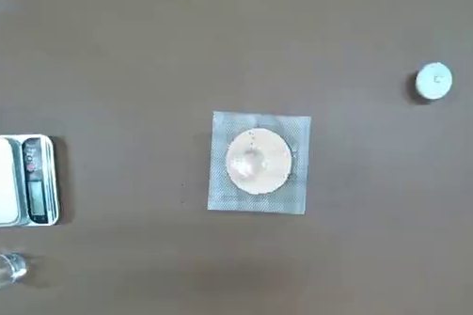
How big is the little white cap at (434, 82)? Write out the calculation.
Real size: about 5.1 cm
Endpoints: (434, 63), (434, 99)
Size in the image = 99 - 63 = 36 px
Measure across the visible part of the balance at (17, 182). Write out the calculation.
Real size: about 14.6 cm
Endpoints: (16, 134), (19, 225)
Size in the image = sqrt((19 - 16)^2 + (225 - 134)^2) = 91 px
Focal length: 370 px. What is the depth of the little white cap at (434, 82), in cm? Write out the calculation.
Depth = focal length * real size / size in the image = 370 * 5.1 / 36 = 52.4 cm
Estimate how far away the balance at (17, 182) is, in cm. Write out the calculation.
Depth = focal length * real size / size in the image = 370 * 14.6 / 91 = 59.4 cm
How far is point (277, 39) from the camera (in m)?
0.570
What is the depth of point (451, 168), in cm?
57.9
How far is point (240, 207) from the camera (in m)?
0.472
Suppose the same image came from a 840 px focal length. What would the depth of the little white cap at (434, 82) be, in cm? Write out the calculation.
Depth = focal length * real size / size in the image = 840 * 5.1 / 36 = 119.0 cm
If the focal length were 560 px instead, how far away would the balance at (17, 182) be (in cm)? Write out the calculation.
Depth = focal length * real size / size in the image = 560 * 14.6 / 91 = 89.8 cm
